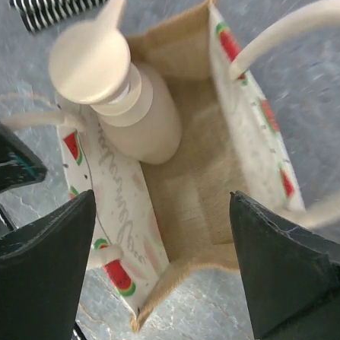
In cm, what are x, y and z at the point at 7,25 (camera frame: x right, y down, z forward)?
(-22.7, -20.3, 40.7)

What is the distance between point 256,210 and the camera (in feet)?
0.379

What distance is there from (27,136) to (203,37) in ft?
0.902

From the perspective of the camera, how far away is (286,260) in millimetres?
81

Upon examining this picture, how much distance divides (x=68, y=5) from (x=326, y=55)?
1.062 ft

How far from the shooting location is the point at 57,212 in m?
0.112

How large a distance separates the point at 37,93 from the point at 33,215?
16.3 centimetres

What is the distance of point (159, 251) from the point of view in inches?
13.02

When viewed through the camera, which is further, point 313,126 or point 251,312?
point 313,126

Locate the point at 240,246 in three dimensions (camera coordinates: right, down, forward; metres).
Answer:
(0.030, 0.033, 0.127)

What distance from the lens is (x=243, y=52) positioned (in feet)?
0.615

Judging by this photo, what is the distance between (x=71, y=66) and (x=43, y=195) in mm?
264

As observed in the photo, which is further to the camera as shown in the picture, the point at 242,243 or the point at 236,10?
the point at 236,10

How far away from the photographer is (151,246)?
31.8 cm

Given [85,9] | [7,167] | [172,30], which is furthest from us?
[85,9]

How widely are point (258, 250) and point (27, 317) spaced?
0.074 m

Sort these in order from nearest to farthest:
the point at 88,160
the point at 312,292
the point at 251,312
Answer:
the point at 312,292 → the point at 251,312 → the point at 88,160

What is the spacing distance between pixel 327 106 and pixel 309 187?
0.094 meters

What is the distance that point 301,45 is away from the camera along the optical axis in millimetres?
343

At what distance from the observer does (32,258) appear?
0.252 ft

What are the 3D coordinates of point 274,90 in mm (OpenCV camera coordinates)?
(122, -92, 345)

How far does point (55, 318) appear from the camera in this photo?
0.094 metres

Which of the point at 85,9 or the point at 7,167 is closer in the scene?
the point at 7,167
